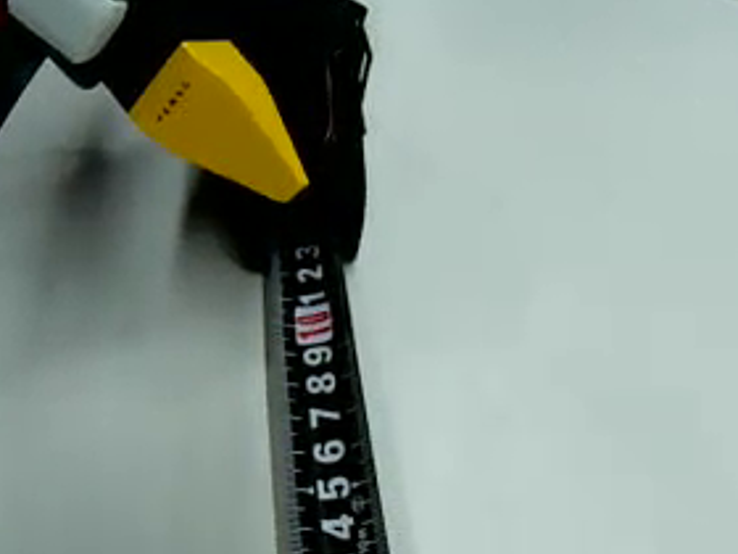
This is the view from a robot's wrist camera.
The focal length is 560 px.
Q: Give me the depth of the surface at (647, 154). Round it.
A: Roughly 24 centimetres.
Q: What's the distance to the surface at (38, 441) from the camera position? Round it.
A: Roughly 15 centimetres.
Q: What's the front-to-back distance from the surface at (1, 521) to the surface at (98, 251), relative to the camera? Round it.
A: Roughly 7 centimetres.
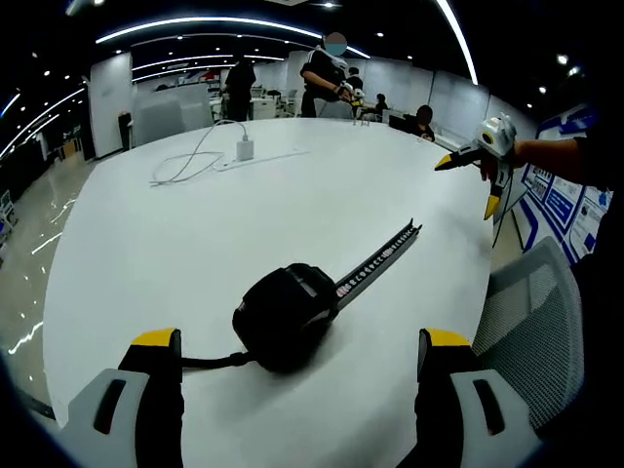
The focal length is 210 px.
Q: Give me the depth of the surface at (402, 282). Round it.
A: Roughly 26 centimetres.
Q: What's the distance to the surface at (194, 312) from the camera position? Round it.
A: Roughly 19 centimetres.
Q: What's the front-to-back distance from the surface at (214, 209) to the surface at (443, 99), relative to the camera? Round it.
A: Roughly 303 centimetres.
